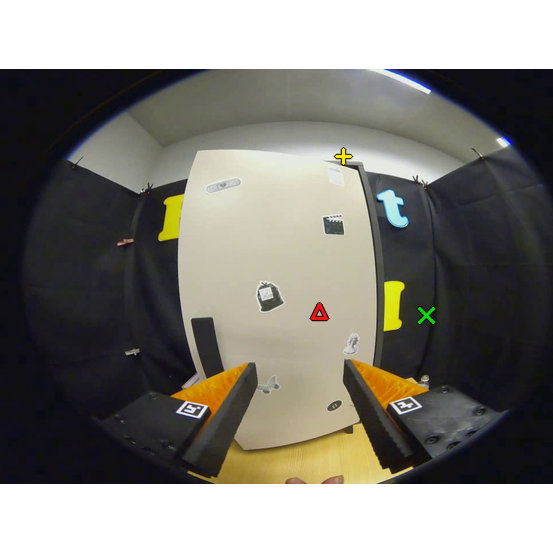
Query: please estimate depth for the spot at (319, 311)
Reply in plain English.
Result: Maybe 0.330 metres.
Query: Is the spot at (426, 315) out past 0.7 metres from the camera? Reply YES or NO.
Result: YES
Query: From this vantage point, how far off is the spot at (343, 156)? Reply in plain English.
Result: Approximately 1.024 metres.
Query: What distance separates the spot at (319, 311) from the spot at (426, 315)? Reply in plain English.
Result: I'd say 1.160 metres.
